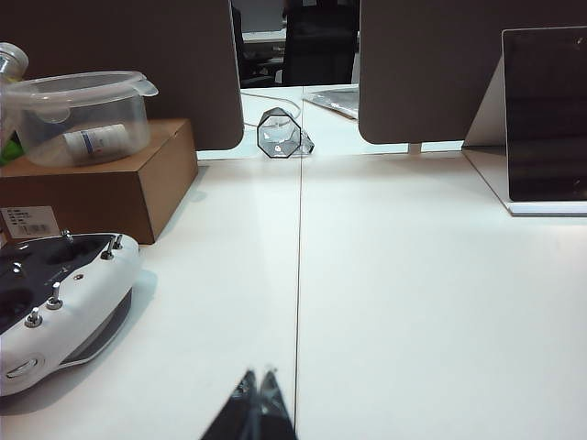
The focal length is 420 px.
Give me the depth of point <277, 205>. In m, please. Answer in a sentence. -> Looking through the camera, point <277, 205> is about 0.568 m away.
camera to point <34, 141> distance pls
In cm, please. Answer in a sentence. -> Point <34, 141> sits 45.8 cm from the camera.
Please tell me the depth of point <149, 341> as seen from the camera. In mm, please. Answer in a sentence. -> Along the camera's viewing axis, point <149, 341> is 345 mm out.
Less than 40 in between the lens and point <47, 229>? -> Yes.
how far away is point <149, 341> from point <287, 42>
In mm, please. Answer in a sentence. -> The direct distance between point <287, 42> and point <149, 341> works out to 2289 mm.
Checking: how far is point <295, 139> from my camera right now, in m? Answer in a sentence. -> The distance from the camera to point <295, 139> is 0.733 m.
